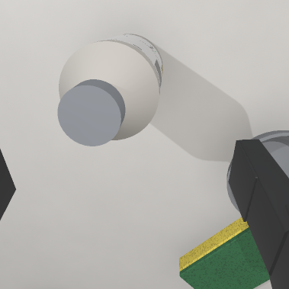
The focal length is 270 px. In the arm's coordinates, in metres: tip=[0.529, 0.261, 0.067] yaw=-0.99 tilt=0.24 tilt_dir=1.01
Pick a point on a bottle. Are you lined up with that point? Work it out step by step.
Bottle: at (101, 100)
Where the gripper would land: (135, 121)
Error right in the picture ≈ -0.012 m
Error up in the picture ≈ 0.021 m
Picture right, in the arm's axes = (cos(yaw), sin(yaw)) = (cos(-0.99), sin(-0.99)) = (0.549, -0.836)
Picture up, in the arm's axes = (-sin(yaw), cos(yaw)) = (0.836, 0.549)
Move = error right * picture right + error up * picture up = -0.012 * (0.549, -0.836) + 0.021 * (0.836, 0.549) = (0.011, 0.022) m
Target = tip + move = (0.529, 0.261) + (0.011, 0.022) = (0.540, 0.283) m
Distance to move = sqrt(0.011^2 + 0.022^2) = 0.025 m
Lined up (within 0.02 m)? 0.025 >= 0.02, so no
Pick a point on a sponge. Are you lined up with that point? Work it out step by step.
Sponge: at (225, 265)
Where the gripper would land: (135, 121)
Error right in the picture ≈ 0.079 m
Error up in the picture ≈ -0.197 m
Picture right, in the arm's axes = (cos(yaw), sin(yaw)) = (cos(-0.99), sin(-0.99)) = (0.549, -0.836)
Picture up, in the arm's axes = (-sin(yaw), cos(yaw)) = (0.836, 0.549)
Move = error right * picture right + error up * picture up = 0.079 * (0.549, -0.836) + (-0.197) * (0.836, 0.549) = (-0.121, -0.174) m
Target = tip + move = (0.529, 0.261) + (-0.121, -0.174) = (0.408, 0.087) m
Distance to move = sqrt((-0.121)^2 + (-0.174)^2) = 0.212 m
Lined up (within 0.02 m)? 0.212 >= 0.02, so no
